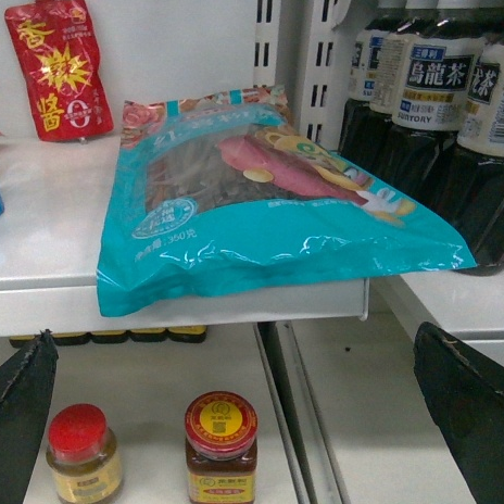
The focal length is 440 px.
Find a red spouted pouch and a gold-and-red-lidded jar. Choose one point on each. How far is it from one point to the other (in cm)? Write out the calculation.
Red spouted pouch: at (59, 71), depth ≈ 49.9 cm
Gold-and-red-lidded jar: at (218, 449), depth ≈ 39.2 cm
Gap in the image plane ≈ 42.8 cm
Depth gap = 49.9 - 39.2 = 10.7 cm
Total distance = √(gap in the image plane² + depth gap²) = √(42.8² + 10.7²) = 44.1 cm
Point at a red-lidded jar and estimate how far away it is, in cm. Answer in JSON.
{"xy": [84, 455], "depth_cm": 39.7}
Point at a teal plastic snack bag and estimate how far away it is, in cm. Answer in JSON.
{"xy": [271, 200], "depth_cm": 25.8}
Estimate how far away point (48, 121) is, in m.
0.516
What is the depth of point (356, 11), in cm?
50.0
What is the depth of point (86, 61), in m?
0.501
